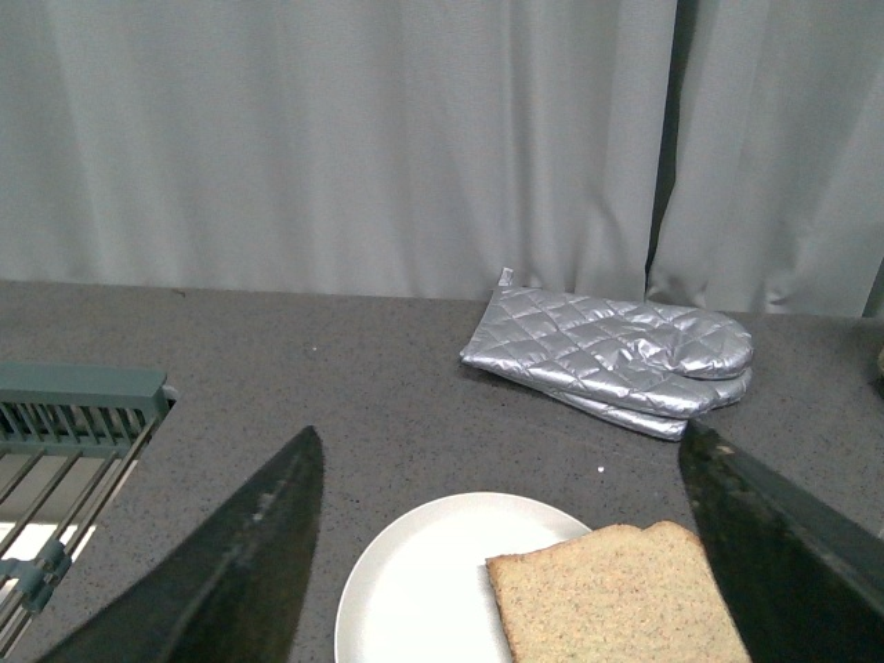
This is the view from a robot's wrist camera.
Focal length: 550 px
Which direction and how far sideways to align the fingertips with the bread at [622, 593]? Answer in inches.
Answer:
Right 3.8 in
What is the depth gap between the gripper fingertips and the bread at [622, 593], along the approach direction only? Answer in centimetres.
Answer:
About 12.7 cm
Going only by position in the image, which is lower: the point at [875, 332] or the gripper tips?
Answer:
The gripper tips
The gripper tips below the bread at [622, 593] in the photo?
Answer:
No
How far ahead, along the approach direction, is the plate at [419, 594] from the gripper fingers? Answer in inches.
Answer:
About 5.7 in
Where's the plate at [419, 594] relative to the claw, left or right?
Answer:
Left
